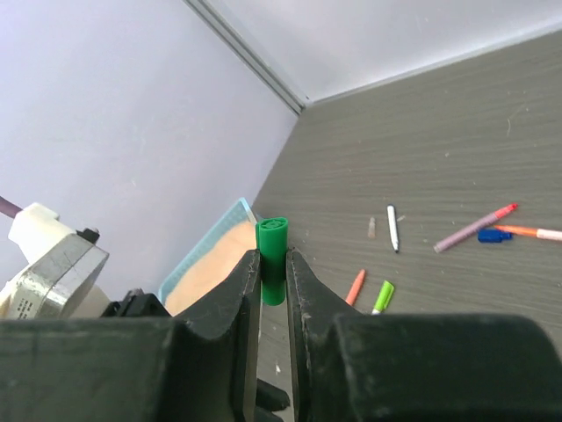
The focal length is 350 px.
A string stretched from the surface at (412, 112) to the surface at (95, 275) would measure 603 millimeters.
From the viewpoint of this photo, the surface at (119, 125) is 730 millimeters away.
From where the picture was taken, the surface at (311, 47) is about 785 millimeters away.
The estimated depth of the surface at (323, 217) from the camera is 645 millimeters.
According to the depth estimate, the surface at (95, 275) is 185 millimeters from the camera.
